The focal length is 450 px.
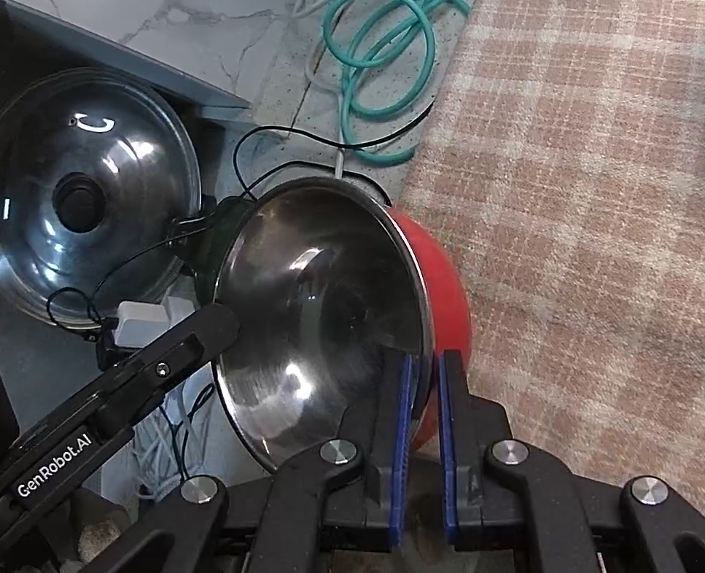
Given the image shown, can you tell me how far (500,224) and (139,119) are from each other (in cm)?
45.6

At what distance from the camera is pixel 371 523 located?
7.1 centimetres

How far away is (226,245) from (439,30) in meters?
0.31

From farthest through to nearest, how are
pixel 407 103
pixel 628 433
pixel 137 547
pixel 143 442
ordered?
pixel 143 442, pixel 407 103, pixel 628 433, pixel 137 547

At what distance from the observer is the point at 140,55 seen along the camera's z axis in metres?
0.33

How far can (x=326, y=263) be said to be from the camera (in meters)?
0.19

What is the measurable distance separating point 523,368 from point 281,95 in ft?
1.14

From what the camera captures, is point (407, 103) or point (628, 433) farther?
point (407, 103)

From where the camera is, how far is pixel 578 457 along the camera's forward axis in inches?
7.41

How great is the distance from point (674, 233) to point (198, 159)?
532 mm

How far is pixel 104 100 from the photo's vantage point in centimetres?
46.2

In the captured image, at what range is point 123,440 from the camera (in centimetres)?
13.2

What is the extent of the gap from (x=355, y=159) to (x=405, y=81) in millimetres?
78

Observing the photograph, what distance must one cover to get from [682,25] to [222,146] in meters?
0.52

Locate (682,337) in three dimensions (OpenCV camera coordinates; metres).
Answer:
(0.144, 0.026, 0.160)

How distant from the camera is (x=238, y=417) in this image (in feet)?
0.58

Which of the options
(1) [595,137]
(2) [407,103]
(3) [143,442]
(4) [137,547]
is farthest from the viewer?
(3) [143,442]

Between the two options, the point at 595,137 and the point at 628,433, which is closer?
the point at 628,433

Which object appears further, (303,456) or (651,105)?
(651,105)

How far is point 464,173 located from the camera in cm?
25.4

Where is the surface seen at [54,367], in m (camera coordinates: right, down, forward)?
(-0.466, 0.132, 0.580)

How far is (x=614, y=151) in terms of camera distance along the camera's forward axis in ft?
0.63

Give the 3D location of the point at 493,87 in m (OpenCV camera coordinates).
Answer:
(0.083, -0.121, 0.245)
